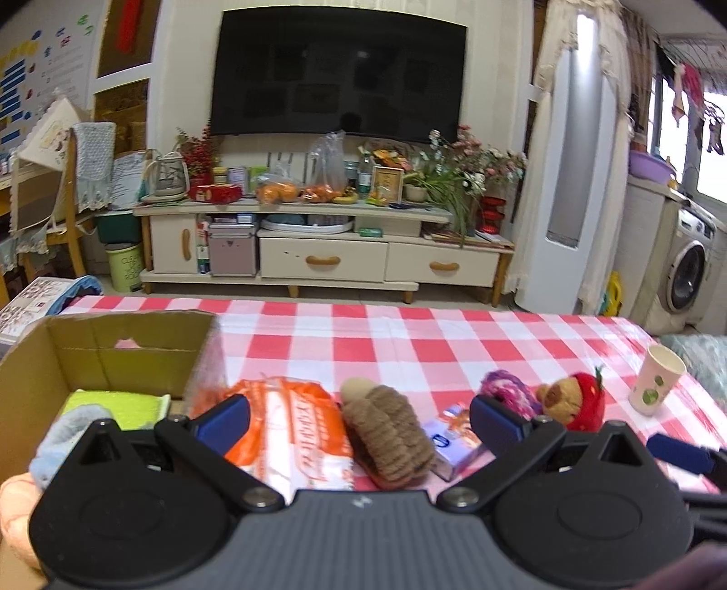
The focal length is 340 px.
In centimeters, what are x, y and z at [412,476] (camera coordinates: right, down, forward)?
(3.7, 11.5, 22.6)

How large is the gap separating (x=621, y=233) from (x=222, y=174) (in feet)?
6.71

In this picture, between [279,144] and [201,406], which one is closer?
[201,406]

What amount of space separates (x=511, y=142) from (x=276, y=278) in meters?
1.29

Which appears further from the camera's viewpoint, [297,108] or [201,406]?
[297,108]

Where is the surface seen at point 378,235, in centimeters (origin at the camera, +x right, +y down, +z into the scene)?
(6.5, -32.6, 130.8)

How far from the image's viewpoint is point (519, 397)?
260 millimetres

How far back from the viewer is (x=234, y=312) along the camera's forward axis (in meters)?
0.46

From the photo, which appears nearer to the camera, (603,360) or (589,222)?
(603,360)

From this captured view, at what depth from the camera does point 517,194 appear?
1.43 meters

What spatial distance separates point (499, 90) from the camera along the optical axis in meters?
1.26

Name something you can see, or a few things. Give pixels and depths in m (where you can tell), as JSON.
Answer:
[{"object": "washing machine", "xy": [689, 272]}, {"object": "dark television", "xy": [341, 73], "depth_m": 1.154}, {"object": "cluttered low cabinet", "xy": [318, 259], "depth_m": 1.299}, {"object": "bright window", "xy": [709, 175]}]

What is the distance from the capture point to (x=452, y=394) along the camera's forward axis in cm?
34.3

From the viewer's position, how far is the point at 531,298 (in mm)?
1391

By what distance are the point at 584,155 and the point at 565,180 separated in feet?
0.47

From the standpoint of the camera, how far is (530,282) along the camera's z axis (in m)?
1.36

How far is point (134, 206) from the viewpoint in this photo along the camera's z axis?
1146 mm

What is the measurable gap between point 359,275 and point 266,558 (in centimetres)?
132.2
